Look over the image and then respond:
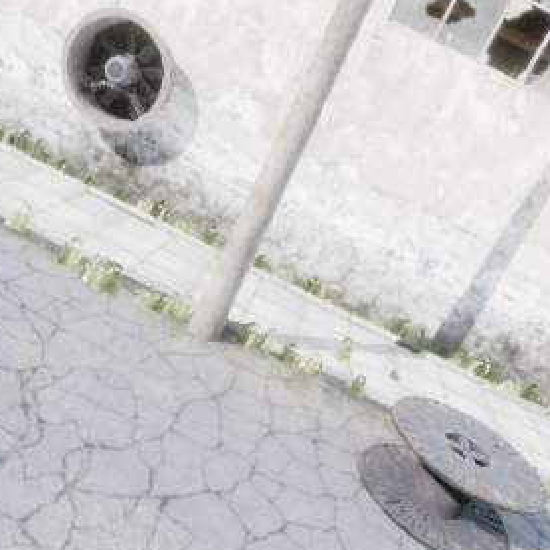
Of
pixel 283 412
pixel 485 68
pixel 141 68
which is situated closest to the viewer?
pixel 283 412

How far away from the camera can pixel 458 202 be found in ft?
42.1

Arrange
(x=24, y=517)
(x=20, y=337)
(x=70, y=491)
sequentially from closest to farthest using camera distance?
(x=24, y=517)
(x=70, y=491)
(x=20, y=337)

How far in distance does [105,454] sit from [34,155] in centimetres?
912

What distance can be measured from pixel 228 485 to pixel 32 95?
10.2 m

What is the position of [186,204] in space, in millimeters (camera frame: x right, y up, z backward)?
(-1895, 1458, -13547)

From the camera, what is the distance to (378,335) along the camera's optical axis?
13.0 meters

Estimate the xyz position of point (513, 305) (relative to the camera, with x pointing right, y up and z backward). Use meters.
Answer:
(4.91, -0.67, -13.24)

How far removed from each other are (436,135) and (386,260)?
8.64 ft

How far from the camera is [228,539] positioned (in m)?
5.80

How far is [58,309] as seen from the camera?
324 inches

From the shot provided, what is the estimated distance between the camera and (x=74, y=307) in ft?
27.8

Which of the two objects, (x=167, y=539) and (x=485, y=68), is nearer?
(x=167, y=539)

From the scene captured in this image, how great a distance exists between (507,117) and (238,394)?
25.5 feet

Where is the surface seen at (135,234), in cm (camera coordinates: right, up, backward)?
(-269, 74, -1210)

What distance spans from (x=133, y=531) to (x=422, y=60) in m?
10.1

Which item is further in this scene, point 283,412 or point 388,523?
point 283,412

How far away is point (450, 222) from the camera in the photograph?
1295 centimetres

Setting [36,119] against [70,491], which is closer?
[70,491]

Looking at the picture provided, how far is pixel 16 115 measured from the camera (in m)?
13.5

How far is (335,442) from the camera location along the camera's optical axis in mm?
8326

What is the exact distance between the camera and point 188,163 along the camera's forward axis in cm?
1330

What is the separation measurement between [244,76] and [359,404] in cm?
689
